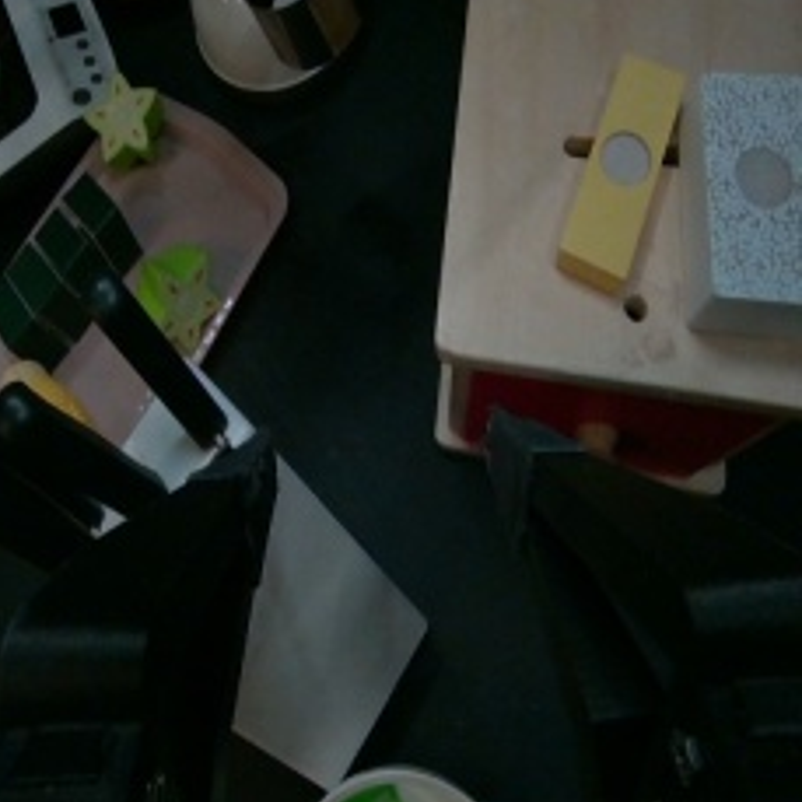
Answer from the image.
[request] To drag the yellow block near x=607, y=218 away from the centre of the photo, which way should it be pulled, left or right?
[reply] Right.
[request] Is the strip of image to the left of the tray near x=201, y=187 wider than the strip to its right?
[reply] No.
